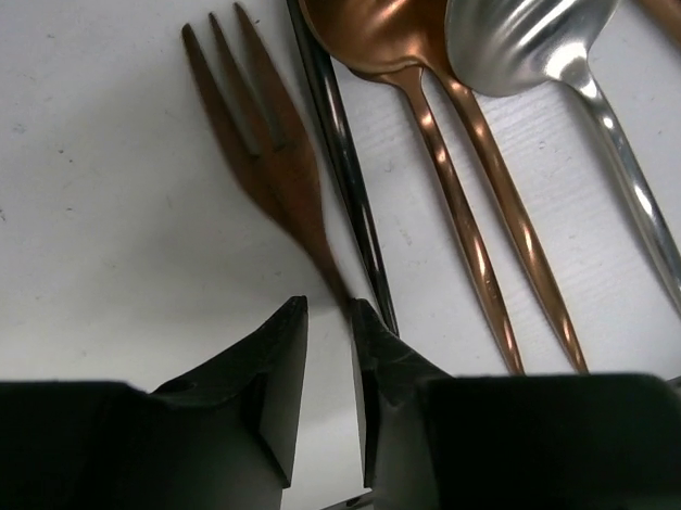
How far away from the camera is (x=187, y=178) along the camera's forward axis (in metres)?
0.12

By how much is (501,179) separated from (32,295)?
0.16m

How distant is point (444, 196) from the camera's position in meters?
0.13

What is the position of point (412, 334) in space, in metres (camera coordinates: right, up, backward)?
(0.028, -0.032, -0.168)

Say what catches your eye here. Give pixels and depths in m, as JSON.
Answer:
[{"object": "copper fork", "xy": [263, 135], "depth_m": 0.116}, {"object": "thin dark handle", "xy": [339, 156], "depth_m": 0.122}, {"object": "silver spoon", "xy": [513, 37], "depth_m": 0.100}]

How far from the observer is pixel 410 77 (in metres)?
0.11

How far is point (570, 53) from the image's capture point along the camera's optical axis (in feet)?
0.36

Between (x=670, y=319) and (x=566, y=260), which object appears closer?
(x=566, y=260)

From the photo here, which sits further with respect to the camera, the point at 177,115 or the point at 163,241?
the point at 163,241

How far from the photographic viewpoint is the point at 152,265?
0.14 metres

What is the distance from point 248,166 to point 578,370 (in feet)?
0.54

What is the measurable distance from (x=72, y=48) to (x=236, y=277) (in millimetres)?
77

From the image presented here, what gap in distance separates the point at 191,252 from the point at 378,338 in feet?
0.23

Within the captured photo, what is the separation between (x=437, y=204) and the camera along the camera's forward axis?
13.6 centimetres

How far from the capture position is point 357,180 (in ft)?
0.41

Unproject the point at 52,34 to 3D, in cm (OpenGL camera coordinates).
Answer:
(-6.8, 5.2, -10.0)

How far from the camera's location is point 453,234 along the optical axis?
0.14 meters

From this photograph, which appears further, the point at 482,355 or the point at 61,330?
the point at 482,355
